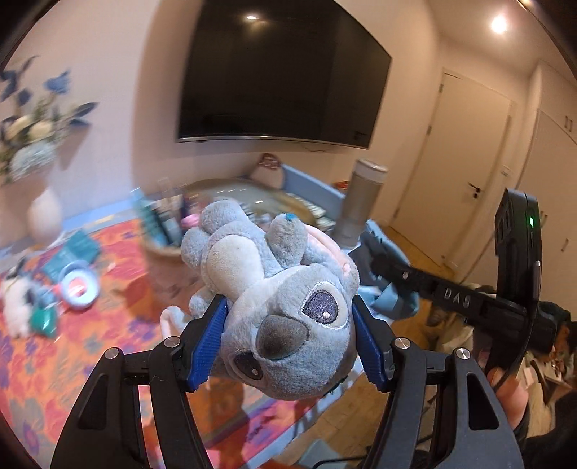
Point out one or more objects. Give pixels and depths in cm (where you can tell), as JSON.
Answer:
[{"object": "light blue cloth", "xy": [397, 299]}, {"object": "grey-blue plush toy", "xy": [281, 296], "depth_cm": 9.0}, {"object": "floral orange mat", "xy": [119, 299], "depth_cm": 25.0}]

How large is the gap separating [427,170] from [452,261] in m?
1.04

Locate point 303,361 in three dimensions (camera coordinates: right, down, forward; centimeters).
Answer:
(0.7, 5.0, 8.2)

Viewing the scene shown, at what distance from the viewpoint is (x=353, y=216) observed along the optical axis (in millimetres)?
459

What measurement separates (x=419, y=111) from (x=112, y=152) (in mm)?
2164

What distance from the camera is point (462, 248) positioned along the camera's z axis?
6.071 ft

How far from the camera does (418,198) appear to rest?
7.054 feet

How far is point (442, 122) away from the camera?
64.43 inches

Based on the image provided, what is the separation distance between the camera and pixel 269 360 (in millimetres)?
81

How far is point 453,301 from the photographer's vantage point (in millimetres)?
99

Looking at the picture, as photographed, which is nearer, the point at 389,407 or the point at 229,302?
the point at 389,407

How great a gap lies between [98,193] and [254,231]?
0.54 metres

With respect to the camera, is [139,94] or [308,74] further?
[308,74]

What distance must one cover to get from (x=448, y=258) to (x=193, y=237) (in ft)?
8.78

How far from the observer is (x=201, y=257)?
122mm

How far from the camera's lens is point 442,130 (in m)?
1.68

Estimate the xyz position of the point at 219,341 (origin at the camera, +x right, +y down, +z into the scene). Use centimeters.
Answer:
(-3.1, 4.6, 9.2)
